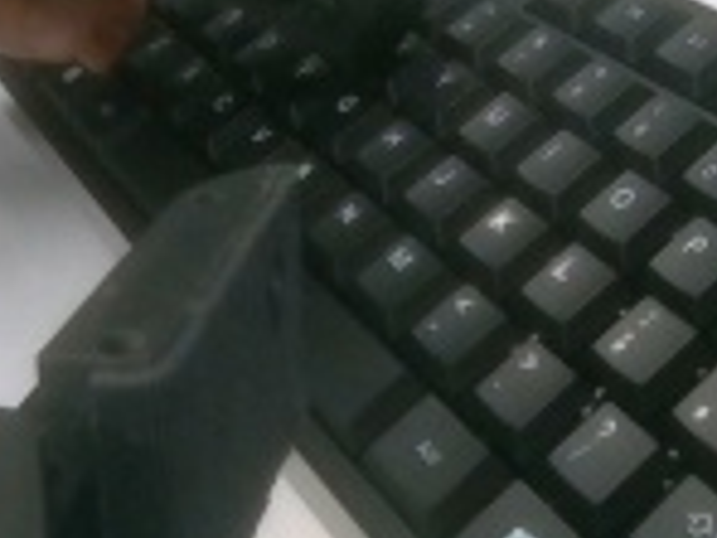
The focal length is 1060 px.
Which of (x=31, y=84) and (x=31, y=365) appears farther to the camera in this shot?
(x=31, y=84)

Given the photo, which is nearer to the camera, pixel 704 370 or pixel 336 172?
pixel 704 370

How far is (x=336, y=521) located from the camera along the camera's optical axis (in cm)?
20.2

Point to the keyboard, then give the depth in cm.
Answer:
[574,215], 20.2 cm

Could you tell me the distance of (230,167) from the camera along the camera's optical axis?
245 mm

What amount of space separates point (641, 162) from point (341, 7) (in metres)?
0.075

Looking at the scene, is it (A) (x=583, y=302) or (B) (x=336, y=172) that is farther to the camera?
(B) (x=336, y=172)

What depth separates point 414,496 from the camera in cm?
17.7

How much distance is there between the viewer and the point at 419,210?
214 millimetres

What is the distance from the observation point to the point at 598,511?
0.163 metres

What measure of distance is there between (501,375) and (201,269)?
0.362ft

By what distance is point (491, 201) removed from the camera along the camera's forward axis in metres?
0.211

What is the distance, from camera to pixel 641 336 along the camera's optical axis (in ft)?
0.581

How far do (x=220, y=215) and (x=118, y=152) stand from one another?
0.184 m

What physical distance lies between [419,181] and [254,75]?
0.212 ft

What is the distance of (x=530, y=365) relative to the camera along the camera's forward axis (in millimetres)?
182

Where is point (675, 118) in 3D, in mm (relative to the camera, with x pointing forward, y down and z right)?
(203, -30, 63)

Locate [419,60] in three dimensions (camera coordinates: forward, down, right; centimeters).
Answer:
(24.3, -4.8, 1.4)
